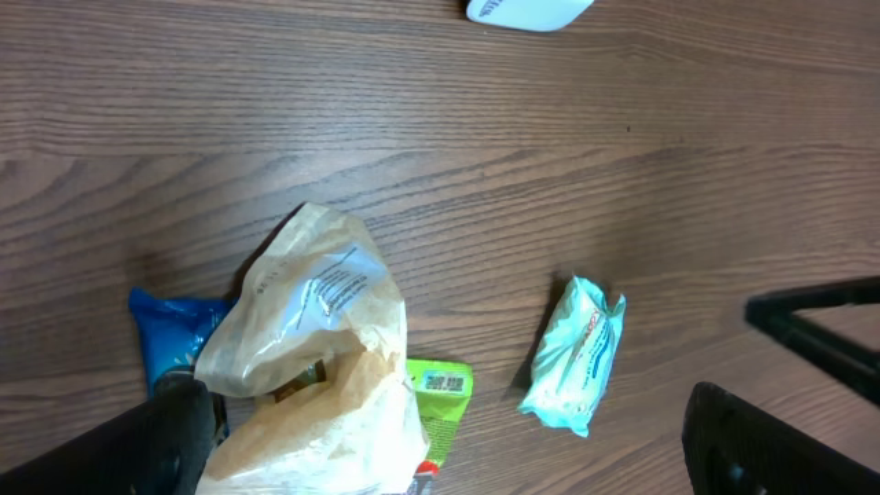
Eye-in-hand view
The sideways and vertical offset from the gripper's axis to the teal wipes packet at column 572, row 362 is 103 mm to the right and 162 mm down.
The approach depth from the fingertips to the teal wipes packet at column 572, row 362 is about 205 mm.
